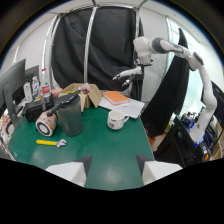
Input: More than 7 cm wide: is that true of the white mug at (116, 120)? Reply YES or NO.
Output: YES
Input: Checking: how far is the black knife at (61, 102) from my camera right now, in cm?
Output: About 31.0 cm from the camera.
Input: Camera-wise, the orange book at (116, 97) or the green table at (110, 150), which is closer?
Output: The green table is nearer.
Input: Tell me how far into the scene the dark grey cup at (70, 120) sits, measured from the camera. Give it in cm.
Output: It's about 35.9 cm away.
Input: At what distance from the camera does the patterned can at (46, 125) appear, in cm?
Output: The camera is 33.5 cm from the patterned can at (46, 125).
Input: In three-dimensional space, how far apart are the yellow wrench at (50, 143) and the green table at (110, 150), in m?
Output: That's roughly 0.305 m.
